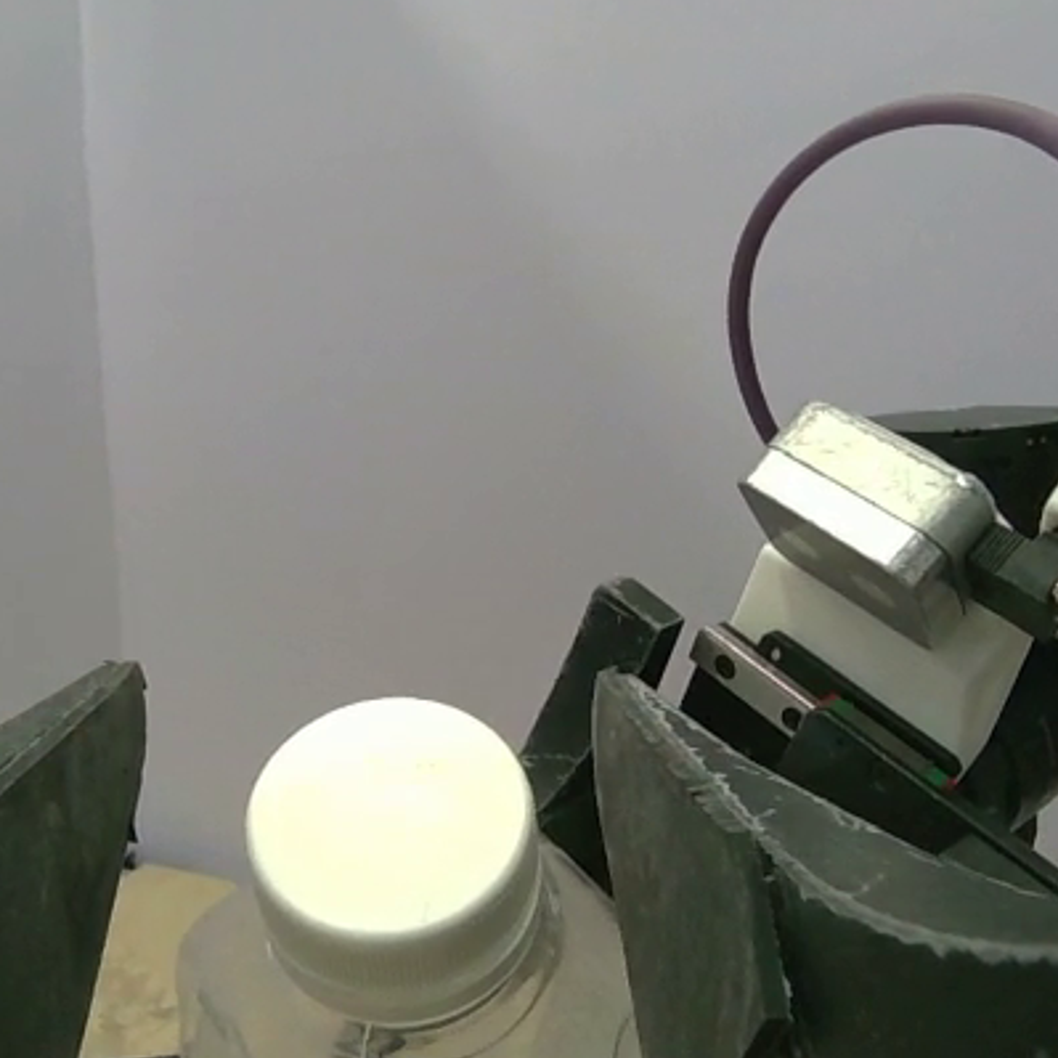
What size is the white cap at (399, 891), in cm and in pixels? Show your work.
Real size ≈ 4.4 cm
Edge pixels: (372, 701), (418, 1021)
Size in pixels = √((418 - 372)² + (1021 - 701)²) = 323 px
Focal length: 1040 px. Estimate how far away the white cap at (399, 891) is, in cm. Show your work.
Distance = focal length · real size / size in pixels = 1040 · 4.4 / 323 = 14.2 cm
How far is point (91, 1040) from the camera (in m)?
0.702
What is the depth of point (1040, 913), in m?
0.074
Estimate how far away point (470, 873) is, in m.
0.130
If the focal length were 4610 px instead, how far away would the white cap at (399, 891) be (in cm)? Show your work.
Distance = focal length · real size / size in pixels = 4610 · 4.4 / 323 = 62.8 cm
